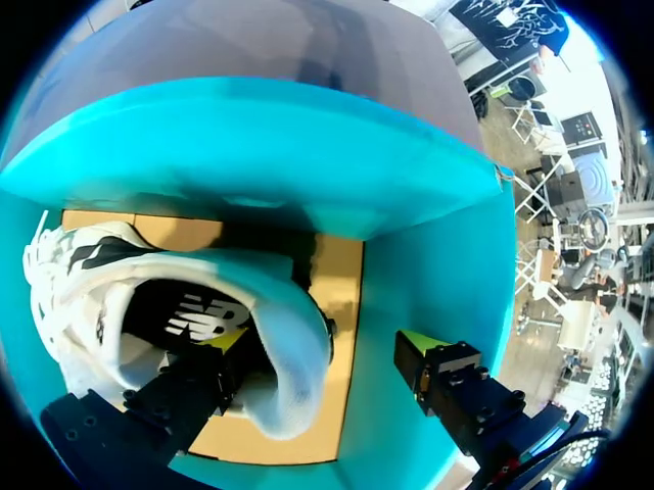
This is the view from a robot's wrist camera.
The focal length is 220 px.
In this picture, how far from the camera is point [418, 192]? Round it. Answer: approximately 3 inches
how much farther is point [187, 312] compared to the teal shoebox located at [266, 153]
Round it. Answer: approximately 2 inches
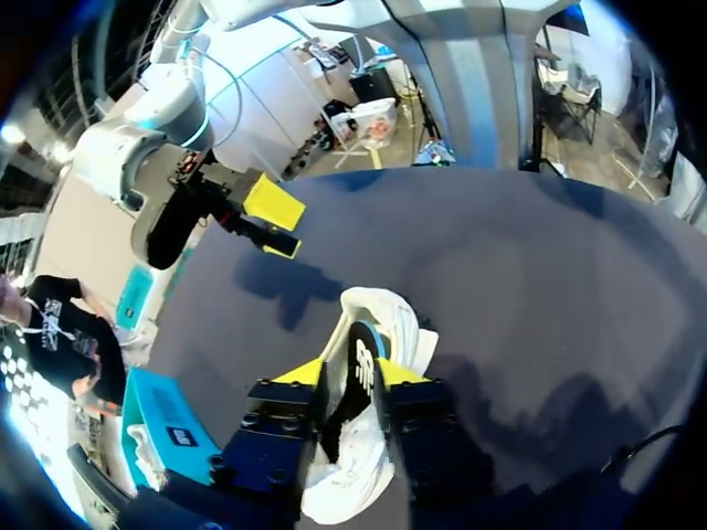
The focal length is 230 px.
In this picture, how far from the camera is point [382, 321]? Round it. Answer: approximately 7 inches
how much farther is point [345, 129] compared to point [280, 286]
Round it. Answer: approximately 67 inches
